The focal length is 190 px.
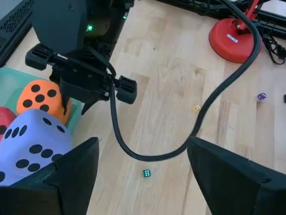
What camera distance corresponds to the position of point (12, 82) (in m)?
0.42

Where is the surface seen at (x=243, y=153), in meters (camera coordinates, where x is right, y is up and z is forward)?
(0.228, -0.104, 0.458)

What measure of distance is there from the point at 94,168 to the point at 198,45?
1.802ft

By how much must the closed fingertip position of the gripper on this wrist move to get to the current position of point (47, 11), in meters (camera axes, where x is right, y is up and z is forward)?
(-0.093, 0.113, 0.070)

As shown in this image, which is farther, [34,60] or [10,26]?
[10,26]

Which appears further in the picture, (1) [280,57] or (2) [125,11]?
(1) [280,57]

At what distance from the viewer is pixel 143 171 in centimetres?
40.1

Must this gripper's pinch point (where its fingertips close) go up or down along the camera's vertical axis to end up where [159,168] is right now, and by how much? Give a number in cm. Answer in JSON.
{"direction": "down", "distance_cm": 10.8}

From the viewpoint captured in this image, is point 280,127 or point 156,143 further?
point 280,127

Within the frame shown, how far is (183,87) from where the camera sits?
50.3 centimetres

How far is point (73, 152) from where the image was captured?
81 millimetres

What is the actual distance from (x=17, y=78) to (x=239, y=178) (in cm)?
49.5

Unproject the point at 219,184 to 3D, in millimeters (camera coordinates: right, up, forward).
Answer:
(30, -31, 80)

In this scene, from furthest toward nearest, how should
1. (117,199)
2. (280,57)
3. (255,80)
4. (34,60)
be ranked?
(280,57)
(255,80)
(117,199)
(34,60)

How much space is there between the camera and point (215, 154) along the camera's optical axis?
83mm

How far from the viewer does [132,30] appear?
0.55 m

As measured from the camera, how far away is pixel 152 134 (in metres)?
0.44

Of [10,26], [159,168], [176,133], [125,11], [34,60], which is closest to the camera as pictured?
[125,11]

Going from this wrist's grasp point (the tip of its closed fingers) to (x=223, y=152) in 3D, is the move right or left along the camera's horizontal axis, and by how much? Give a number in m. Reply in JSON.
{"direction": "right", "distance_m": 0.034}

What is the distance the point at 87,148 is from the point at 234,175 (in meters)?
0.06

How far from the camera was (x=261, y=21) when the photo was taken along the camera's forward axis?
2.098 feet

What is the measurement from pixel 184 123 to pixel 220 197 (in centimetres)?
38.8

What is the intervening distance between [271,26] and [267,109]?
0.952ft

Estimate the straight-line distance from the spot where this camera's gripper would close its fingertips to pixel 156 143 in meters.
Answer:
0.33

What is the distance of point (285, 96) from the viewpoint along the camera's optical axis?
1.776ft

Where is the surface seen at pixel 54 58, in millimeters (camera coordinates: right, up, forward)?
(-136, 75, 285)

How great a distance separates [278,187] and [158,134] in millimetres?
385
